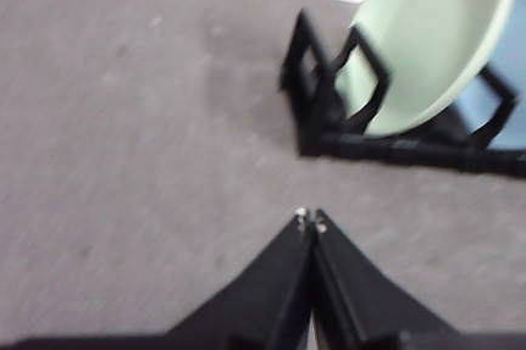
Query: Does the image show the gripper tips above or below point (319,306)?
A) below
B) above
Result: B) above
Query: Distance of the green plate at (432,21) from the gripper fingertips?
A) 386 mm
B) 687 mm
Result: A) 386 mm
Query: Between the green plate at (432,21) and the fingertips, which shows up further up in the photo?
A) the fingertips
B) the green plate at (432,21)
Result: B) the green plate at (432,21)
